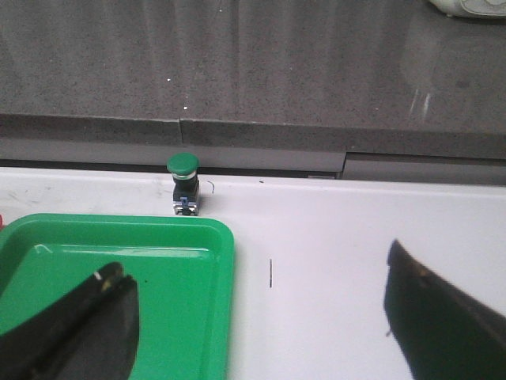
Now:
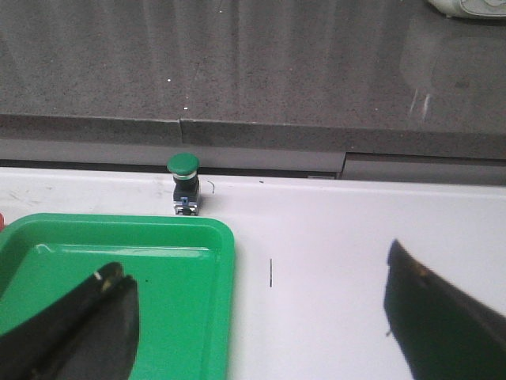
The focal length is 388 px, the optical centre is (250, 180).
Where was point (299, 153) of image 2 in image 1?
[299, 152]
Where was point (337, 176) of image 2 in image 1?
[337, 176]
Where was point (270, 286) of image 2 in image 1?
[270, 287]
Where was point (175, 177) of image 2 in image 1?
[175, 177]
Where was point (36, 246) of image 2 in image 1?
[35, 246]
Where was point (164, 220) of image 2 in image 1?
[163, 220]
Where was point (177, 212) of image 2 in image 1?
[177, 212]
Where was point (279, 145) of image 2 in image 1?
[279, 145]
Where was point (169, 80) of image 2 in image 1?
[169, 80]
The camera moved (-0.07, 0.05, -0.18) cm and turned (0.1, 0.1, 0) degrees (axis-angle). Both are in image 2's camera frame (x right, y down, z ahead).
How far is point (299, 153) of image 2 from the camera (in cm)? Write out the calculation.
Same point in image 1: (299, 152)
Lens distortion: small
Corrected for the turn = (299, 152) rotated by (-0.1, -0.1, 0) degrees = (298, 153)
Parallax in x = 298 − 299 = -1 px, too small to triangulate
Estimated depth ≈ 55.1 cm
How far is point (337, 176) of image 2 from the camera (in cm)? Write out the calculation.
Same point in image 1: (337, 176)
Lens distortion: small
Corrected for the turn = (337, 176) rotated by (-0.1, -0.1, 0) degrees = (336, 177)
Parallax in x = 336 − 337 = -1 px, too small to triangulate
Estimated depth ≈ 57.7 cm
